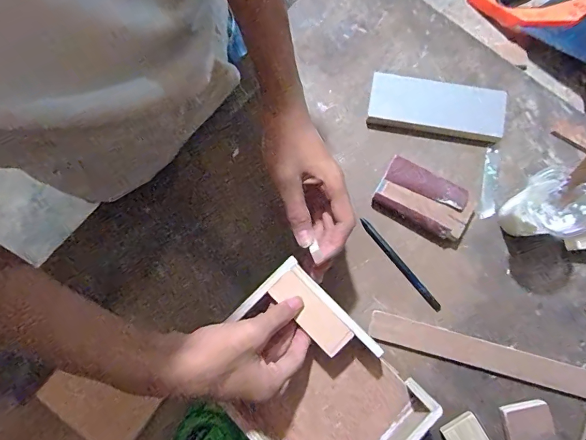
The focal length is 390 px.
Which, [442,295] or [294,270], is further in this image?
[442,295]

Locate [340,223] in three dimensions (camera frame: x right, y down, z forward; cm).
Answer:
(4.4, 0.4, 36.8)

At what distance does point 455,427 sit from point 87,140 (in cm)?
48.2

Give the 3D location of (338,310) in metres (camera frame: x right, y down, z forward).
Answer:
(0.044, 0.087, 0.375)

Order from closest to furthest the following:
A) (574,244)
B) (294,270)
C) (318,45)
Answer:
(294,270) < (574,244) < (318,45)

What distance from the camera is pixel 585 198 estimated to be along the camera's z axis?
1.268ft

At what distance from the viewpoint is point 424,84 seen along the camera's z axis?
50.2 cm

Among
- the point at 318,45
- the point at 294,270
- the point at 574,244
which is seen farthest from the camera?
the point at 318,45

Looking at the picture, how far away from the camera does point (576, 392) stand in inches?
16.83

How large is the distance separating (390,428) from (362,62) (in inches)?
17.41

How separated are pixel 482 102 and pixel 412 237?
200mm

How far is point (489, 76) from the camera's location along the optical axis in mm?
512

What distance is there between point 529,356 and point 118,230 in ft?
1.66

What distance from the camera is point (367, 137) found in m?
0.50

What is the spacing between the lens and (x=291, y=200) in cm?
35.5

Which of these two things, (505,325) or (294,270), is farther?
(505,325)

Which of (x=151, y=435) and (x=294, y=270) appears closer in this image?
(x=294, y=270)

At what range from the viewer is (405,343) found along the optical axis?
1.490 feet

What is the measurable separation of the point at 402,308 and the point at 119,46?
0.38 m

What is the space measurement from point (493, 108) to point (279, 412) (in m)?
0.44

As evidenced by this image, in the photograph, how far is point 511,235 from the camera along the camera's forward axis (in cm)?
46.9

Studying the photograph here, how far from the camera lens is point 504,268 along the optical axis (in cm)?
46.7

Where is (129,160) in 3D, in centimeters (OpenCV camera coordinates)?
(-18.1, -6.6, 44.9)
